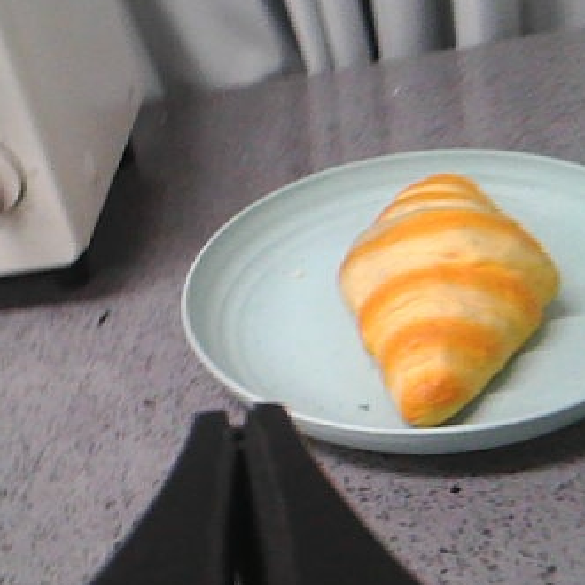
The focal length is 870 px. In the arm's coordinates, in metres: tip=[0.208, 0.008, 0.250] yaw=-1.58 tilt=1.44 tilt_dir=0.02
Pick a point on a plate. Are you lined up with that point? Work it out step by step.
Plate: pixel (268, 321)
Going straight down, the gripper lands: below the picture
Error right in the picture ≈ -0.017 m
Error up in the picture ≈ 0.227 m
Picture right, in the arm's axes = (cos(yaw), sin(yaw)) = (cos(-1.58), sin(-1.58)) = (-0.009, -1.000)
Picture up, in the arm's axes = (-sin(yaw), cos(yaw)) = (1.000, -0.009)
Move = error right * picture right + error up * picture up = -0.017 * (-0.009, -1.000) + 0.227 * (1.000, -0.009) = (0.227, 0.015) m
New position = tip + move = (0.208, 0.008) + (0.227, 0.015) = (0.435, 0.023) m
Distance to move = sqrt(0.227^2 + 0.015^2) = 0.227 m
Lined up (within 0.02 m)? 0.227 >= 0.02, so no
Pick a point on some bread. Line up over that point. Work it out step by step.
Bread: pixel (449, 286)
Going straight down, the gripper lands: below the picture
Error right in the picture ≈ 0.054 m
Error up in the picture ≈ 0.178 m
Picture right, in the arm's axes = (cos(yaw), sin(yaw)) = (cos(-1.58), sin(-1.58)) = (-0.009, -1.000)
Picture up, in the arm's axes = (-sin(yaw), cos(yaw)) = (1.000, -0.009)
Move = error right * picture right + error up * picture up = 0.054 * (-0.009, -1.000) + 0.178 * (1.000, -0.009) = (0.178, -0.056) m
New position = tip + move = (0.208, 0.008) + (0.178, -0.056) = (0.386, -0.048) m
Distance to move = sqrt(0.178^2 + (-0.056)^2) = 0.187 m
Lined up before the move (within 0.02 m)? 0.187 >= 0.02, so no
